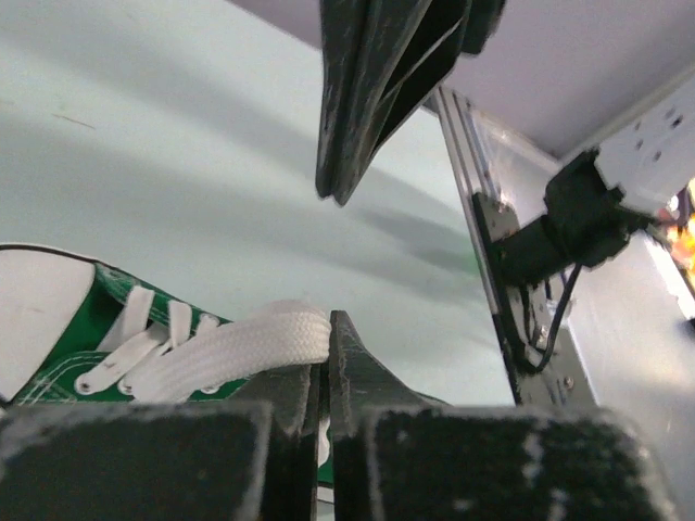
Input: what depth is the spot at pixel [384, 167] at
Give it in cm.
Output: 49.5
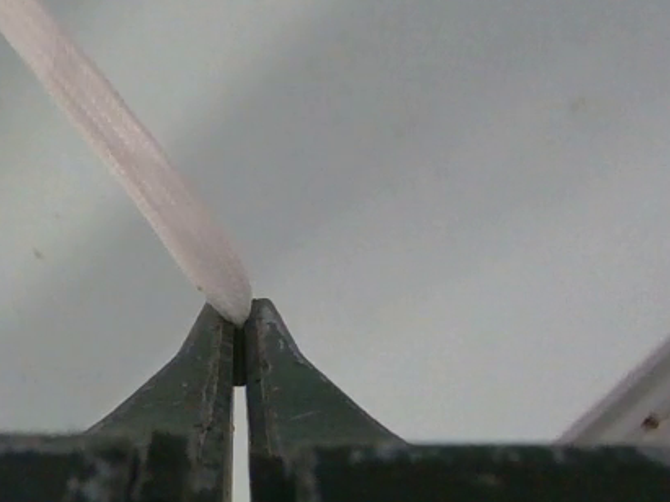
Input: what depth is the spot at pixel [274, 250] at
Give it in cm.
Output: 25.3
